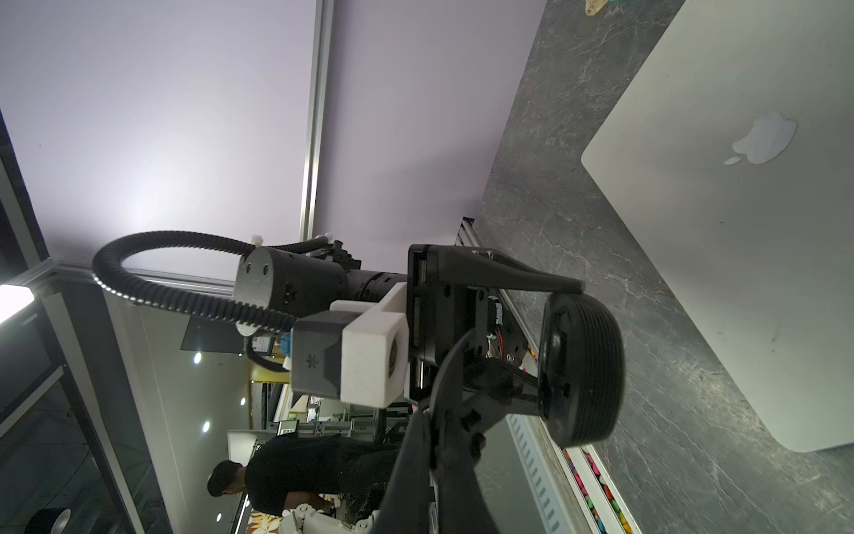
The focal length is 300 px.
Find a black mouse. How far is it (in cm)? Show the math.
Position in the image: (582, 366)
Endpoints: (539, 369), (624, 372)
Apparent size = √((624 - 539)² + (372 - 369)²) = 85 px
Real size ≈ 3.7 cm
Depth = focal length × real size / apparent size = 300 × 3.7 / 85 = 13.1 cm
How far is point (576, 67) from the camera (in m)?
0.418
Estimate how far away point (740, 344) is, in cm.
19.6
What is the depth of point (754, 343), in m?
0.190
